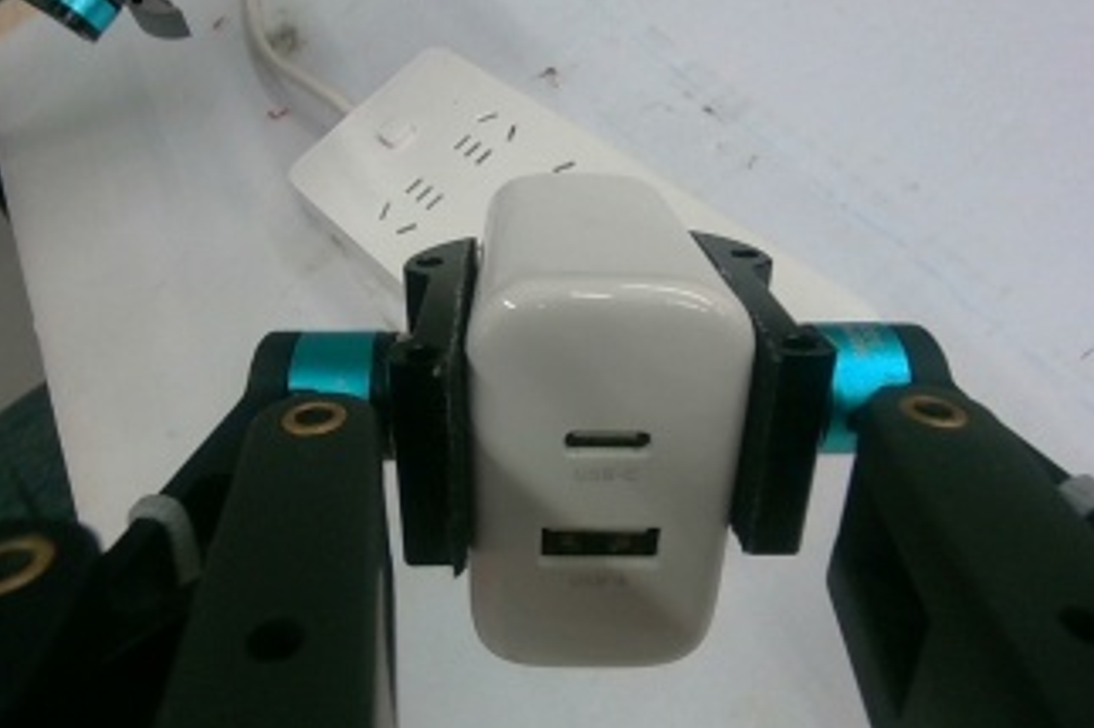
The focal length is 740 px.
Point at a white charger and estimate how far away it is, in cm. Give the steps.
Pixel: (607, 330)
Endpoints: (472, 421), (740, 421)
Apparent size = 740 - 472 = 268 px
Actual size: about 3.2 cm
Distance from the camera = focal length * actual size / apparent size = 740 * 3.2 / 268 = 8.8 cm
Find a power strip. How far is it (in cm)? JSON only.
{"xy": [404, 174], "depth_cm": 27.8}
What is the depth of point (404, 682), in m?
0.222
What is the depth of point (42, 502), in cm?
36.3
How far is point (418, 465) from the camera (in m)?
0.087
